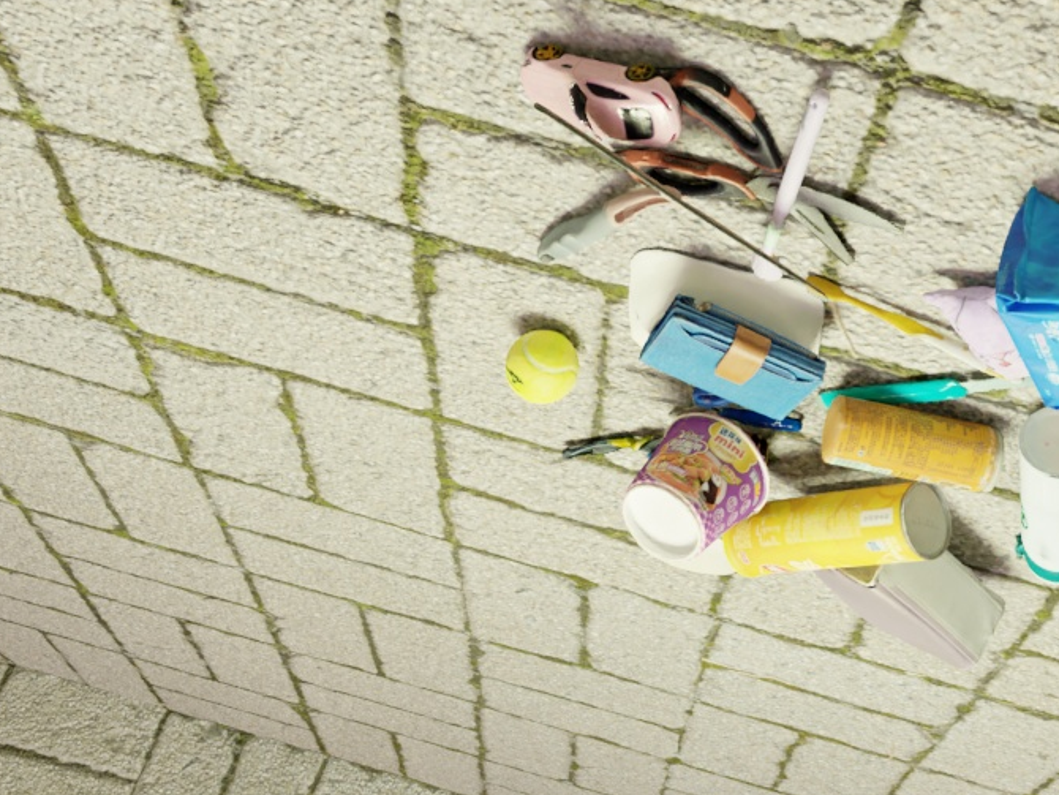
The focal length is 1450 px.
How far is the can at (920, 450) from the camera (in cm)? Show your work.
Edges: (822, 428), (996, 461)
True span parallel to the image plane ≈ 14.9 cm
Span in pixels = √((996 − 822)² + (461 − 428)²) = 177 px
Distance from the camera = focal length × true span ÷ span in pixels = 1450 × 14.9 ÷ 177 = 122.1 cm
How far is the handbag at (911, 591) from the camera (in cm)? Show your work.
Edges: (911, 484), (967, 666)
True span parallel to the image plane ≈ 18.6 cm
Span in pixels = √((967 − 911)² + (666 − 484)²) = 190 px
Distance from the camera = focal length × true span ÷ span in pixels = 1450 × 18.6 ÷ 190 = 141.9 cm
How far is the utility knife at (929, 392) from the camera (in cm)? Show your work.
Edges: (822, 402), (1011, 381)
True span parallel to the image plane ≈ 15.8 cm
Span in pixels = √((1011 − 822)² + (402 − 381)²) = 190 px
Distance from the camera = focal length × true span ÷ span in pixels = 1450 × 15.8 ÷ 190 = 120.6 cm
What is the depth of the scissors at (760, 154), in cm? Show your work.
Edges: (617, 147), (895, 227)
True span parallel to the image plane ≈ 20.3 cm
Span in pixels = √((895 − 617)² + (227 − 147)²) = 289 px
Distance from the camera = focal length × true span ÷ span in pixels = 1450 × 20.3 ÷ 289 = 101.9 cm
